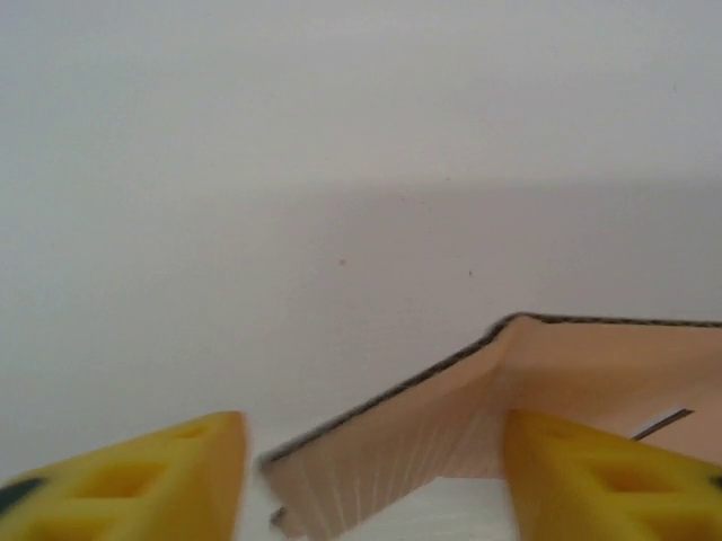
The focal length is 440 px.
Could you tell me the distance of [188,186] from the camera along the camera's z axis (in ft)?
0.757

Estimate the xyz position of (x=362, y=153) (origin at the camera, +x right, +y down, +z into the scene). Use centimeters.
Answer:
(0.3, -6.2, 23.6)

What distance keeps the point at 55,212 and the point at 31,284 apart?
0.040m

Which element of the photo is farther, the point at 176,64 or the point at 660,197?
the point at 176,64

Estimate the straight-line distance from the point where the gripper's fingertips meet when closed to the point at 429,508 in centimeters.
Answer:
10.4

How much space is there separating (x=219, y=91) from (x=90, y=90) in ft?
0.250

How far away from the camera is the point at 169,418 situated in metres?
0.189

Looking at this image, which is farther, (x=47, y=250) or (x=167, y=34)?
(x=167, y=34)

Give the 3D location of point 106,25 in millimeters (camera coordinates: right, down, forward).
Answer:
(-157, -153, 274)

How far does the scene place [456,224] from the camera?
0.220m

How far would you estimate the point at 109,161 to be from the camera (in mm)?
237

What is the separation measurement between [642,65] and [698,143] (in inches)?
2.27

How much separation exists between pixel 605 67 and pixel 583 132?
0.051 meters

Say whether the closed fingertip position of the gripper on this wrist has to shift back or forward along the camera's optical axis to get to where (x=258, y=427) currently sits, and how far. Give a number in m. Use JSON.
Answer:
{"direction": "forward", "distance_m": 0.094}

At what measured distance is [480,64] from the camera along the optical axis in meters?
0.257

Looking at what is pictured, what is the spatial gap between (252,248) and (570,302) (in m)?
0.153

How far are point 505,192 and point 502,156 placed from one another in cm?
2.2

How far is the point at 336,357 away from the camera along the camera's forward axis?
19.7 centimetres

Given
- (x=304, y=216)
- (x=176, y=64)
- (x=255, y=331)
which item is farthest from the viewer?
(x=176, y=64)

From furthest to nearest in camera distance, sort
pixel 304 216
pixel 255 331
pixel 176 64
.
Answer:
1. pixel 176 64
2. pixel 304 216
3. pixel 255 331

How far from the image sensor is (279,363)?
0.644 ft

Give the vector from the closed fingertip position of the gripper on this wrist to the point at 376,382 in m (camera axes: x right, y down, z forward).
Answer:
(0.006, 0.014, 0.099)

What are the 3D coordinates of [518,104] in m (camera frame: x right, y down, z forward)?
(0.090, -0.093, 0.246)

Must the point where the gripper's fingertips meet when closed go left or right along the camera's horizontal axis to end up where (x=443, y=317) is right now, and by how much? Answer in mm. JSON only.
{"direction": "right", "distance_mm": 38}

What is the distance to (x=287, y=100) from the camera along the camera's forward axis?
25.0cm

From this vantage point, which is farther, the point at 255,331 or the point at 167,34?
the point at 167,34

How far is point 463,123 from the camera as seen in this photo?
0.242 metres
